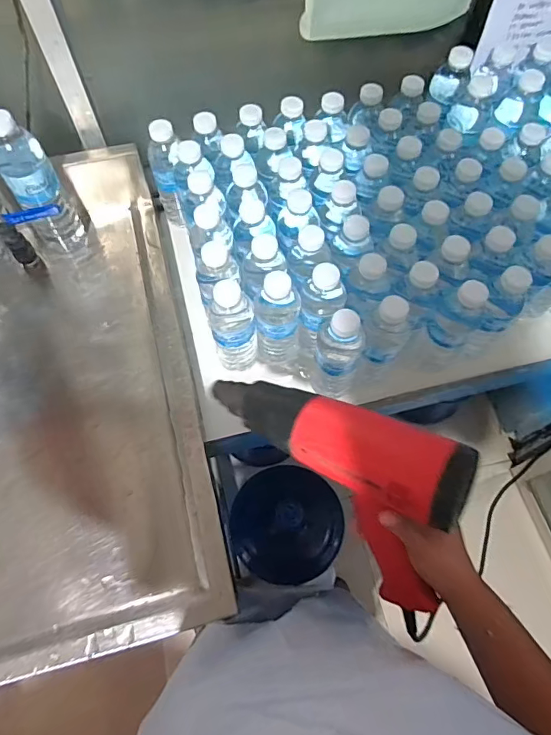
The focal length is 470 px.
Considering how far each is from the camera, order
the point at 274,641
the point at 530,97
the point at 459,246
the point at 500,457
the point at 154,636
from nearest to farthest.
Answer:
1. the point at 274,641
2. the point at 154,636
3. the point at 459,246
4. the point at 530,97
5. the point at 500,457

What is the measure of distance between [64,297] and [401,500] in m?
0.61

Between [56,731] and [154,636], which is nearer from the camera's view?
[154,636]

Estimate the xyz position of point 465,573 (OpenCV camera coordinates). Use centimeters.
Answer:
(16.8, 18.2, 41.7)

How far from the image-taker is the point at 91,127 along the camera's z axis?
0.65m

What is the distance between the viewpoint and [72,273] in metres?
0.74

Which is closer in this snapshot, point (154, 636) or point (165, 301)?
point (154, 636)

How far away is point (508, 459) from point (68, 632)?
4.630 feet

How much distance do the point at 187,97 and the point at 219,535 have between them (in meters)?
0.59

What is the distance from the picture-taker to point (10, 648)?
0.50 meters

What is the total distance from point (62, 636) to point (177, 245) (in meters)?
0.56

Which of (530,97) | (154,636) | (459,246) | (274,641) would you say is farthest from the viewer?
(530,97)

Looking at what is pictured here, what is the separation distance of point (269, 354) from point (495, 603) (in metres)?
0.41

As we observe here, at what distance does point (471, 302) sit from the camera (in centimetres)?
53.4

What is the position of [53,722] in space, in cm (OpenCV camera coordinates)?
(-57.9, 92.8, 123.3)

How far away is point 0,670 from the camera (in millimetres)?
494

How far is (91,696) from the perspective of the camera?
129.9cm

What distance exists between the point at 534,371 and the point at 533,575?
0.96 m

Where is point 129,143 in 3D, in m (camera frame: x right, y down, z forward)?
(-0.210, -0.321, 0.677)

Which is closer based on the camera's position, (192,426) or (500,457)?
(192,426)

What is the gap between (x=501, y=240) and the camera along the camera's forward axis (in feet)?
1.86

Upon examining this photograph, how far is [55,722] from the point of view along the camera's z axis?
4.048 ft

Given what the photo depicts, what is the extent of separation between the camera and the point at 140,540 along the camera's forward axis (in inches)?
21.65
